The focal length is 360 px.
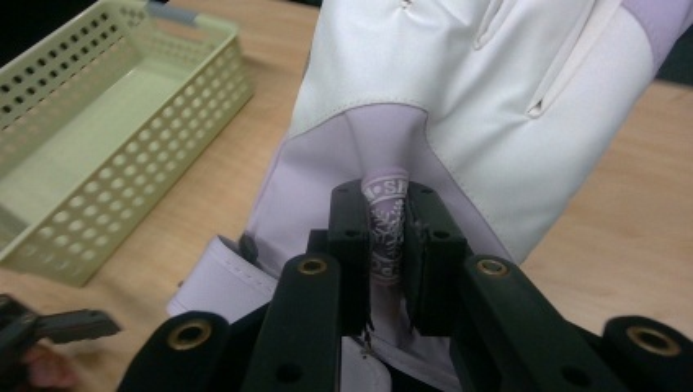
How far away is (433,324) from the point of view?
0.078 m

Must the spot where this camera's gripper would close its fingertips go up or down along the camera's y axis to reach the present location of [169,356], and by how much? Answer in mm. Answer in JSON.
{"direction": "down", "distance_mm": 16}

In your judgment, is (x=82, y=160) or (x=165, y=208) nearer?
(x=165, y=208)

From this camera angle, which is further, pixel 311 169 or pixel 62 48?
pixel 62 48

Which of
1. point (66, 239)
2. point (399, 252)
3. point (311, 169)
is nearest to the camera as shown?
point (399, 252)

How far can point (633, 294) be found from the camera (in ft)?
0.865

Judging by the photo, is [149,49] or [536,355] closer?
[536,355]

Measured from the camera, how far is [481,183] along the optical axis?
11.1 centimetres

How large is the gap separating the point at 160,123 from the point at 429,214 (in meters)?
0.302

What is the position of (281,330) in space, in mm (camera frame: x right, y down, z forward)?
(-10, 20, 53)

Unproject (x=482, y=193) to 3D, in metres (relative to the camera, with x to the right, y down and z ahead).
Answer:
(0.044, -0.001, 0.113)

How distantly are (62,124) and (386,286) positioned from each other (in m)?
0.485

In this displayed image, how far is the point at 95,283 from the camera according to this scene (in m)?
0.311

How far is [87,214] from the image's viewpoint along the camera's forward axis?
0.941 feet

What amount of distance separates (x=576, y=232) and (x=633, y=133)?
0.436 feet

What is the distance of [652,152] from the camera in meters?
0.325

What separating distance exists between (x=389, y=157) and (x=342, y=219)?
25 mm

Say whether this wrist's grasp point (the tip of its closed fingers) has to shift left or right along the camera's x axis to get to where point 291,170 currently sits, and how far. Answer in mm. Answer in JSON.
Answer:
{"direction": "left", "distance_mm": 27}

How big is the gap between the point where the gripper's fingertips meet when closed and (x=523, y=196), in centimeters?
4.8

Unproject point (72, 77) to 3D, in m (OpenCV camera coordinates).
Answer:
(-0.316, -0.137, 0.408)

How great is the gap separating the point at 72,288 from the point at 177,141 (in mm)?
158

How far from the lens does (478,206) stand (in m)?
0.114

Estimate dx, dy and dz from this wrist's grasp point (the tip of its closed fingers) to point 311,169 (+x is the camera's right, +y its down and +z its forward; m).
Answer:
(-0.020, -0.015, 0.004)

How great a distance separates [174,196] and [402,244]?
1.047 feet

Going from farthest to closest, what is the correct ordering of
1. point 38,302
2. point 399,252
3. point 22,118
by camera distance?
point 22,118, point 38,302, point 399,252

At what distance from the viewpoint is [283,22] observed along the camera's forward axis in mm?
488

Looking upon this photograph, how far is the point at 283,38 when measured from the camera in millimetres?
468
